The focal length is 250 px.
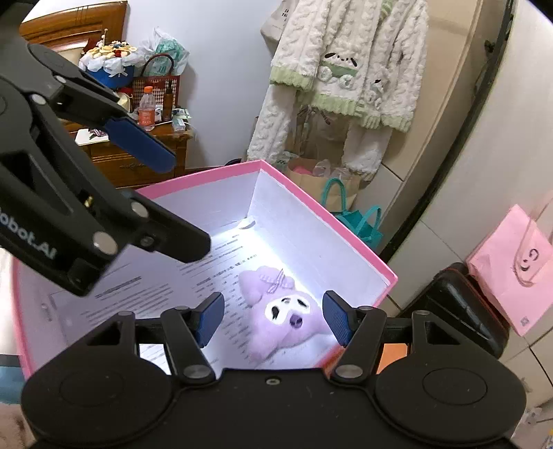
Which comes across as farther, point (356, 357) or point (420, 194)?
point (420, 194)

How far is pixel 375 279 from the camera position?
0.233 meters

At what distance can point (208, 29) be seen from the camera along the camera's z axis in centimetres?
86.2

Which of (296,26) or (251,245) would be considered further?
(296,26)

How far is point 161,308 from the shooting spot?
0.826ft

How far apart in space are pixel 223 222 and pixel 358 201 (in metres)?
1.021

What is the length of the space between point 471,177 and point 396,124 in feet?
1.060

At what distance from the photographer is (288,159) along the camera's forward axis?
1.165 meters

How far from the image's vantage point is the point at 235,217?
34.3cm

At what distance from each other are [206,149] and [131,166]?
22.96 inches

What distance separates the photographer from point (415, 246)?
891 mm

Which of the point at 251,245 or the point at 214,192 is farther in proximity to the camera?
the point at 251,245

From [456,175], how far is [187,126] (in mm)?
1001

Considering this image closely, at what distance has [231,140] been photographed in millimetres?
1382

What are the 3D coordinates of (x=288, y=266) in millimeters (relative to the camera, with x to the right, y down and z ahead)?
(22, 34, 326)

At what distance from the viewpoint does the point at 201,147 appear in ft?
4.388

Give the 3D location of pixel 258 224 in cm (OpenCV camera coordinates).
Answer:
(-1.8, -2.0, 34.8)
